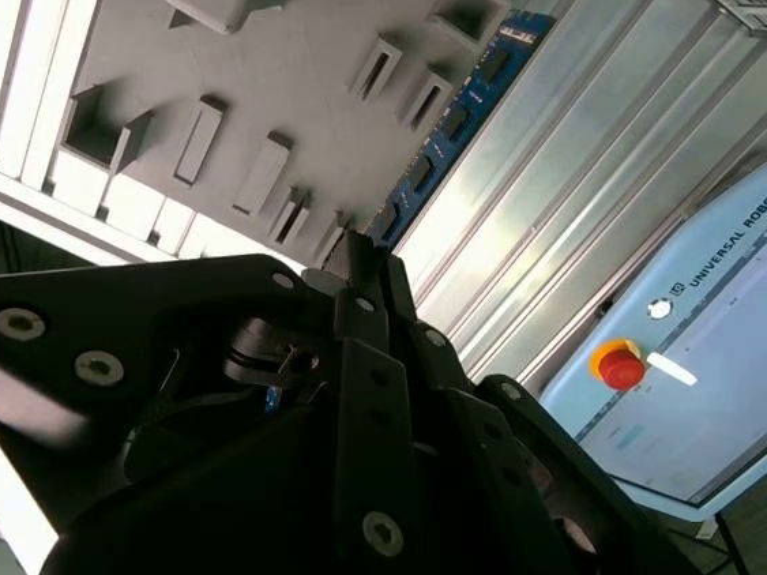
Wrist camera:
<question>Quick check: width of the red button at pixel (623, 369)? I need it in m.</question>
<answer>0.027 m</answer>
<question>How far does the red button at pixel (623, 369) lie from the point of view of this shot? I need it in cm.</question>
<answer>38.3 cm</answer>
